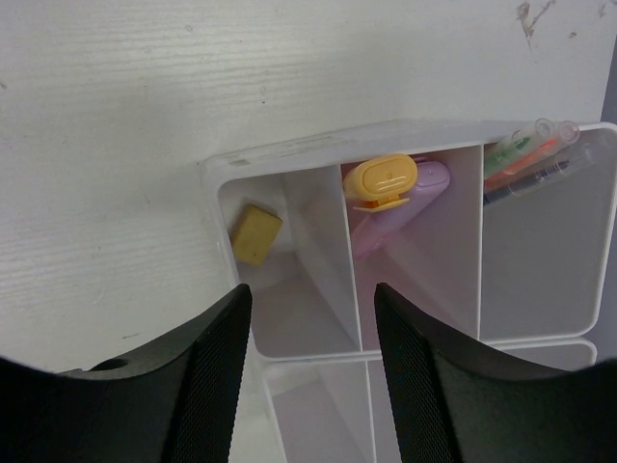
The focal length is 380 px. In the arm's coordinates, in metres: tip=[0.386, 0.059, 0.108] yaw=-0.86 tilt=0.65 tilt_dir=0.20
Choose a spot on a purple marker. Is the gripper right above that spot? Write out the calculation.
Purple marker: at (378, 226)
Spot straight below the gripper: (263, 225)
Error right in the image ≈ 0.049 m
Error up in the image ≈ 0.008 m
Image right, in the arm's axes = (cos(yaw), sin(yaw)) = (cos(-0.86), sin(-0.86)) = (0.652, -0.758)
Image up, in the arm's axes = (-sin(yaw), cos(yaw)) = (0.758, 0.652)
Move = error right × image right + error up × image up = 0.049 × (0.652, -0.758) + 0.008 × (0.758, 0.652) = (0.038, -0.032) m
Goal = tip + move = (0.386, 0.059) + (0.038, -0.032) = (0.424, 0.027) m
Distance to move = √(0.038² + (-0.032)²) = 0.050 m
Lined up (within 0.02 m)? 0.050 ≥ 0.02, so no
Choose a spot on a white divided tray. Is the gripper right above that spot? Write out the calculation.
White divided tray: at (511, 274)
Spot straight below the gripper: (263, 225)
Error right in the image ≈ 0.119 m
Error up in the image ≈ -0.019 m
Image right, in the arm's axes = (cos(yaw), sin(yaw)) = (cos(-0.86), sin(-0.86)) = (0.652, -0.758)
Image up, in the arm's axes = (-sin(yaw), cos(yaw)) = (0.758, 0.652)
Move = error right × image right + error up × image up = 0.119 × (0.652, -0.758) + (-0.019) × (0.758, 0.652) = (0.063, -0.103) m
Goal = tip + move = (0.386, 0.059) + (0.063, -0.103) = (0.449, -0.044) m
Distance to move = √(0.063² + (-0.103)²) = 0.121 m
Lined up (within 0.02 m)? 0.121 ≥ 0.02, so no
